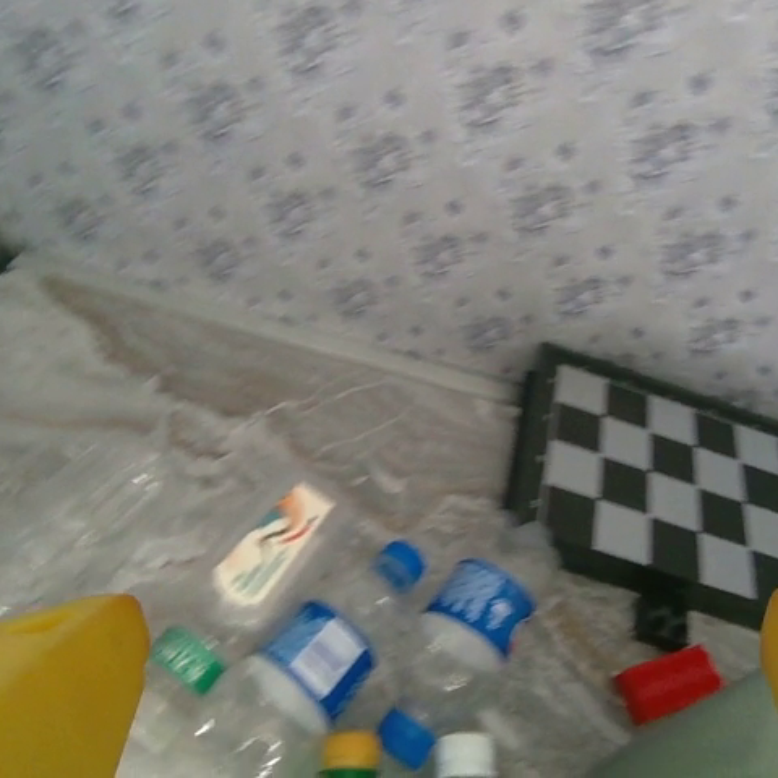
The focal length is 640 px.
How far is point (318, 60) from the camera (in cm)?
39.3
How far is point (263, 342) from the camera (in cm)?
52.8
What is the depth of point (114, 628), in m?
0.085
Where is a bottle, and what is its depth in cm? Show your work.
Pixel: (454, 752)
Opposite edges: (435, 755), (493, 755)
Size in the image = 493 - 435 = 58 px
True size: about 3.1 cm
Depth = focal length * true size / size in the image = 640 * 3.1 / 58 = 34.2 cm
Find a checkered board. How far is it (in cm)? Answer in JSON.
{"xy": [655, 482], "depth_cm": 48.0}
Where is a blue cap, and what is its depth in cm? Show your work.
Pixel: (399, 563)
Opposite edges: (384, 547), (417, 580)
Size in the image = sqrt((417 - 384)^2 + (580 - 547)^2) = 47 px
True size: about 2.9 cm
Depth = focal length * true size / size in the image = 640 * 2.9 / 47 = 39.5 cm
